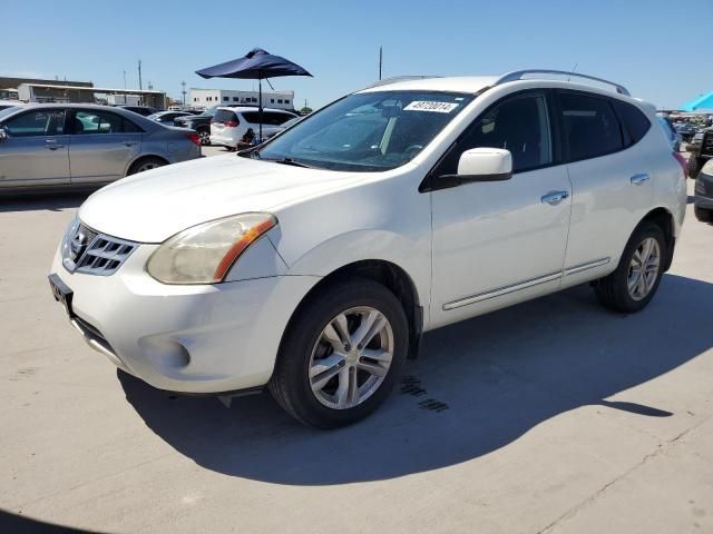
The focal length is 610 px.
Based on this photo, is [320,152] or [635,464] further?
[320,152]

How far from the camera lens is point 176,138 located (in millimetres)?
9672

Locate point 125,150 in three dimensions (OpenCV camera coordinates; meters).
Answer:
(-3.51, -1.77, 9.23)

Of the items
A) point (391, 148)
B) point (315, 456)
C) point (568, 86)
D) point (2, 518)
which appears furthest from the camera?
point (568, 86)

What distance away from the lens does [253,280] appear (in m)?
2.52

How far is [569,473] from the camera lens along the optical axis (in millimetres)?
2701

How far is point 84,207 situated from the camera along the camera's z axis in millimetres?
3289

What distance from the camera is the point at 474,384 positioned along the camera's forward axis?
3543 mm

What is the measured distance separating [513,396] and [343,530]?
4.80 ft

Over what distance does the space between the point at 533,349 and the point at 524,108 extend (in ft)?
5.17

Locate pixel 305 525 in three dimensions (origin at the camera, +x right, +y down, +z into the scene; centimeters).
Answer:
(-19, 99, 233)

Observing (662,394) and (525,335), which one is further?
(525,335)

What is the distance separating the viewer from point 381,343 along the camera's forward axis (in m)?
3.11

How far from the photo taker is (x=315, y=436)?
2.94 m

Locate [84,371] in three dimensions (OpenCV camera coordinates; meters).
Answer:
(-1.58, 0.60, 3.53)

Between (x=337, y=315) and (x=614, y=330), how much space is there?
8.44ft

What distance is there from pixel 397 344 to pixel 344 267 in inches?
20.8

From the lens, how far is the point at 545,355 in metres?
3.99

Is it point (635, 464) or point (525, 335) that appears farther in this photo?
point (525, 335)

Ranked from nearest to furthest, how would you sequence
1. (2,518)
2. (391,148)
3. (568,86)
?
(2,518), (391,148), (568,86)

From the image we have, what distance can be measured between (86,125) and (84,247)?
7.02 metres

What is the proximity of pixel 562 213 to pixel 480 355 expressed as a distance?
104 cm

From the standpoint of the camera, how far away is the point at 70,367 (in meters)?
3.57
